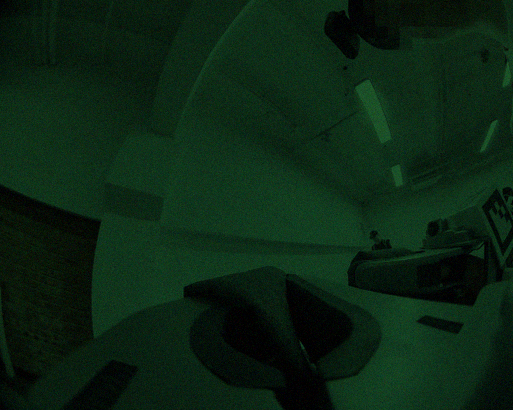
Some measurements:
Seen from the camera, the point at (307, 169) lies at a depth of 9.4 feet.
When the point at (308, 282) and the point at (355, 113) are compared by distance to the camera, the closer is the point at (308, 282).
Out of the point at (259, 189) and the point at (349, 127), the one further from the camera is the point at (349, 127).
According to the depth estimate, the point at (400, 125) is 6.3 feet from the camera.
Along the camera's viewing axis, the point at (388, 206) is 13.0 feet out.
